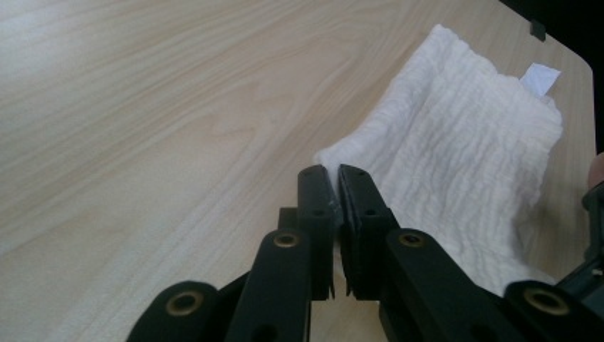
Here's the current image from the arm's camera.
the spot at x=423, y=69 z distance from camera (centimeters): 24.6
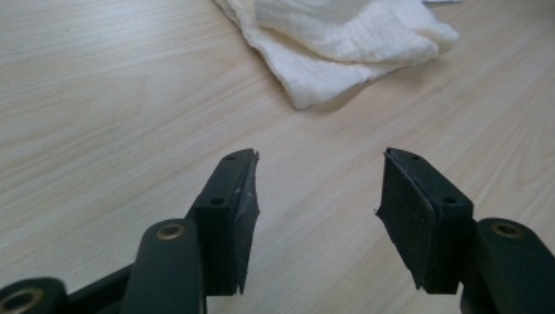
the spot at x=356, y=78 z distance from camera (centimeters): 21.5
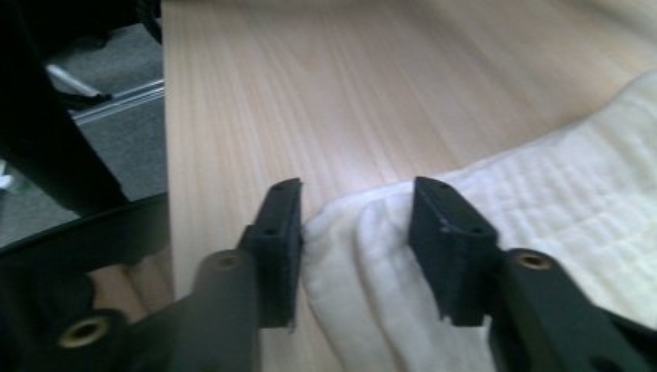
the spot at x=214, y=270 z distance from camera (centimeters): 6.8
